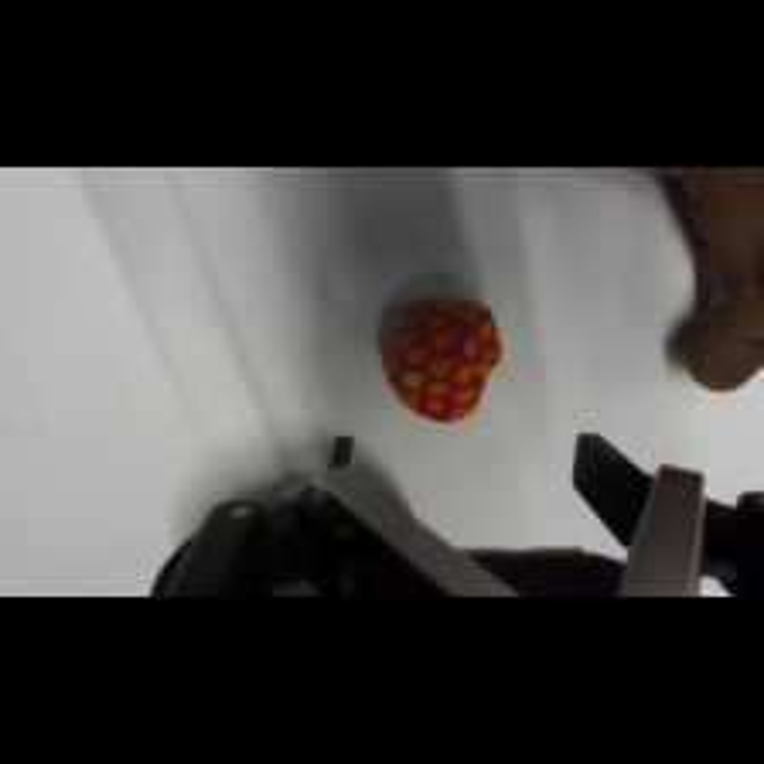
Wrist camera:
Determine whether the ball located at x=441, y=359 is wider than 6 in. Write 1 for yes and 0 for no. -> 0
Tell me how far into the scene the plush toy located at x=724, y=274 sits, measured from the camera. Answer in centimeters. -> about 23.3 cm
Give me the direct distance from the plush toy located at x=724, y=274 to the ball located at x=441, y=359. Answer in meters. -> about 0.170 m
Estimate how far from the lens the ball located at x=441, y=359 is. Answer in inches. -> about 8.5 in
